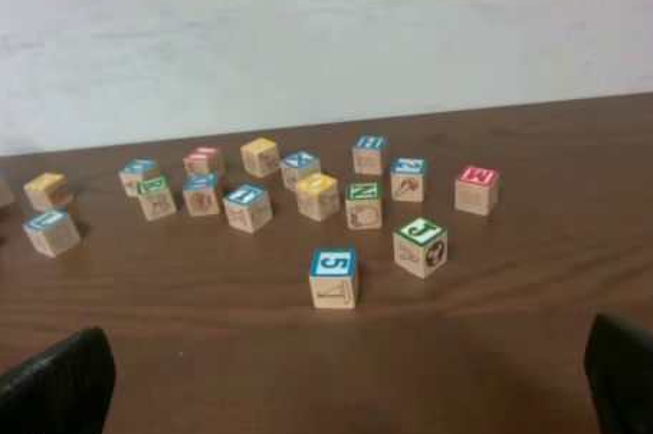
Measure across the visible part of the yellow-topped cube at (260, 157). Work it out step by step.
Actual size ≈ 4.0 cm
Edges: (255, 140), (266, 174)
Apparent size = √((266 − 255)² + (174 − 140)²) = 36 px
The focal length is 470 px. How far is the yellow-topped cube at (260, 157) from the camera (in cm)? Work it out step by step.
Distance = focal length × actual size / apparent size = 470 × 4.0 / 36 = 52.2 cm
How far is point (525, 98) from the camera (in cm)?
60.4
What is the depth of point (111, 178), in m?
0.548
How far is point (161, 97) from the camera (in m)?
0.600
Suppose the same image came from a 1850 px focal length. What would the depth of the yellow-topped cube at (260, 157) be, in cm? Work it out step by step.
Distance = focal length × actual size / apparent size = 1850 × 4.0 / 36 = 205.6 cm
